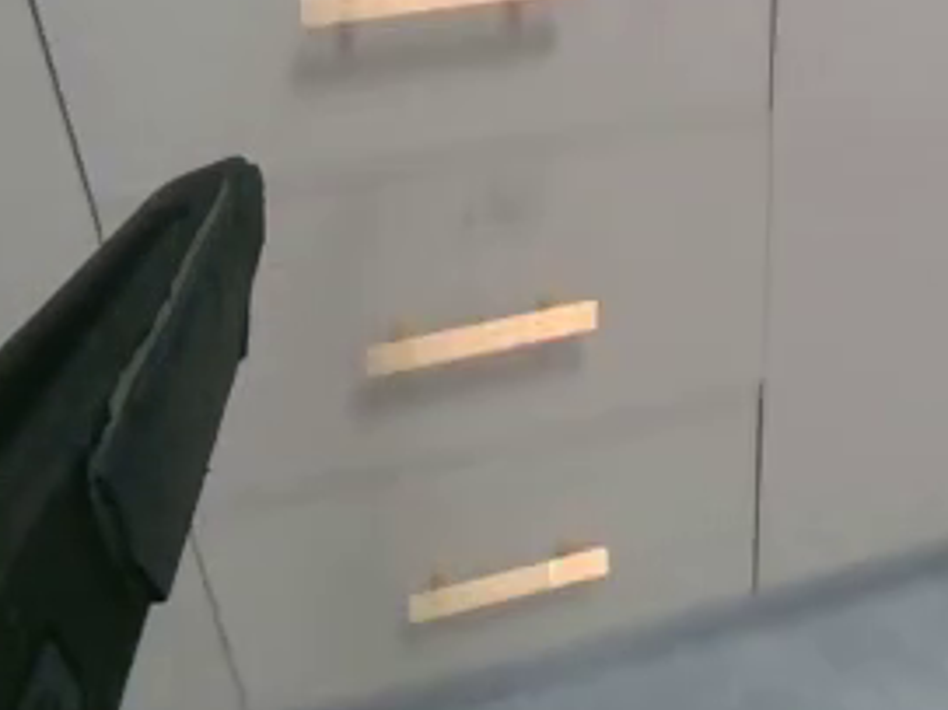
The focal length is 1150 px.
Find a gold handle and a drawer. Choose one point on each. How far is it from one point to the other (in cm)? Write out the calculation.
Gold handle: at (575, 568), depth ≈ 87.6 cm
Drawer: at (327, 561), depth ≈ 81.9 cm
Offset in the image plane ≈ 17.6 cm
Depth offset = 87.6 − 81.9 = 5.7 cm
Total distance = √(offset in the image plane² + depth offset²) = √(17.6² + 5.7²) = 18.5 cm
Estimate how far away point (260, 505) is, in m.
0.777
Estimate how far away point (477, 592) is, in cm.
85.8
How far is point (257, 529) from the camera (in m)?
0.786
